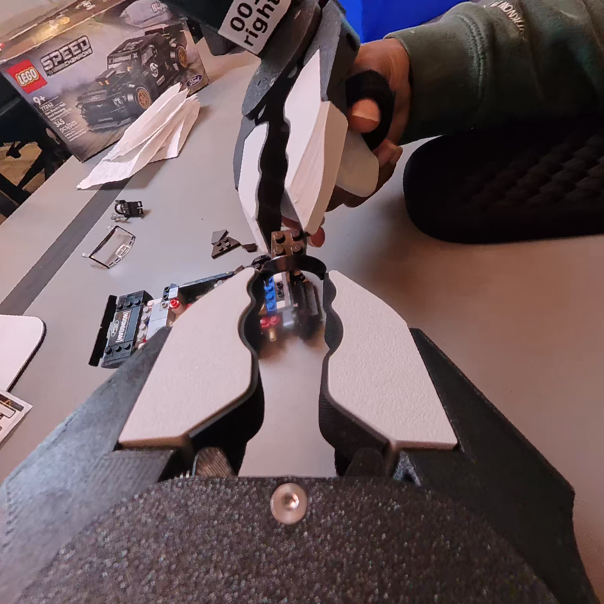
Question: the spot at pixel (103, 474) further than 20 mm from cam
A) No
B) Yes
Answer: B

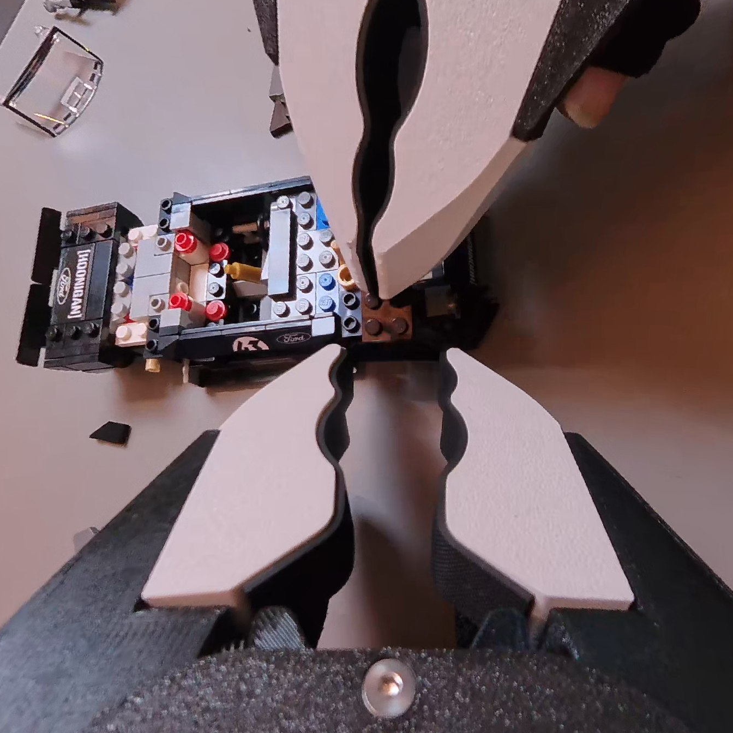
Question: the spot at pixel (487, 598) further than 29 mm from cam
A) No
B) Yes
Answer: B

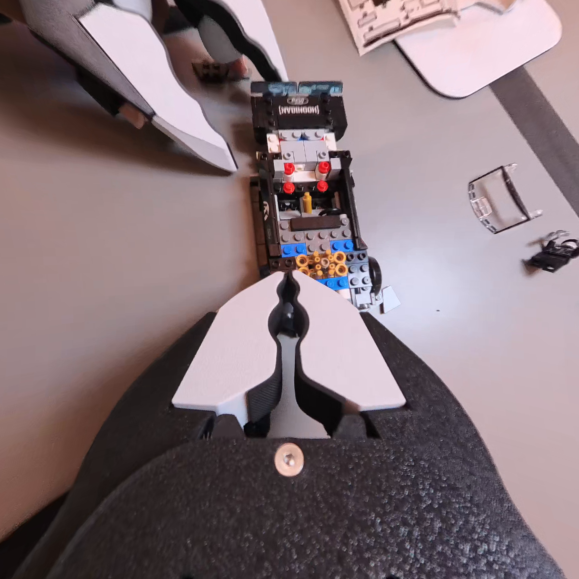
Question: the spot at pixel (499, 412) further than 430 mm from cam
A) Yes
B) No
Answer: B

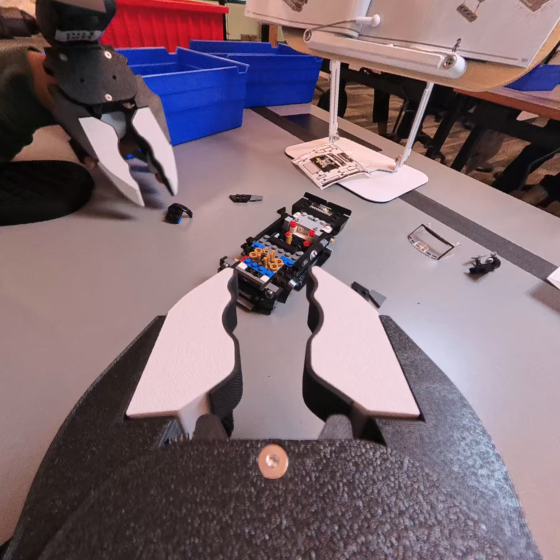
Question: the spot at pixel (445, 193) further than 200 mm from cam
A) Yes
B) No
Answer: A

